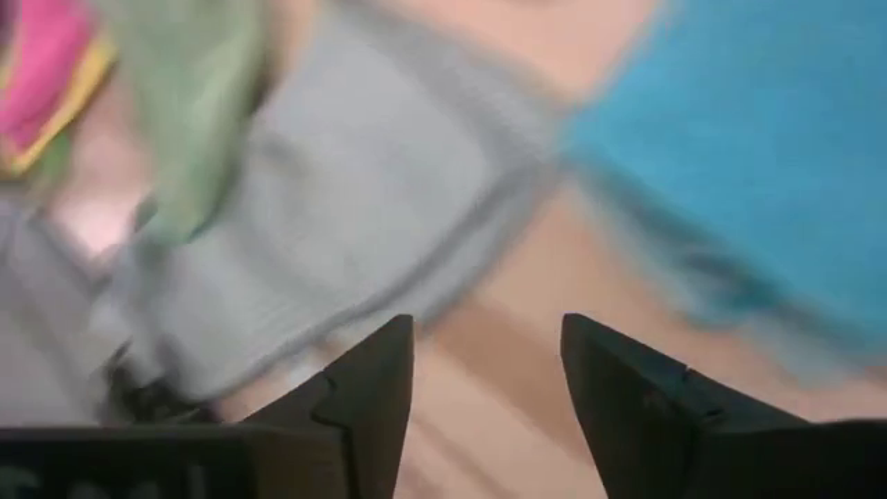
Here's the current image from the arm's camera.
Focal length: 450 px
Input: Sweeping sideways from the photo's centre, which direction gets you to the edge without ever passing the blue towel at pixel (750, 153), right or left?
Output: left
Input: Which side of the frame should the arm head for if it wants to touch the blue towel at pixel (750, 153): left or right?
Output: right
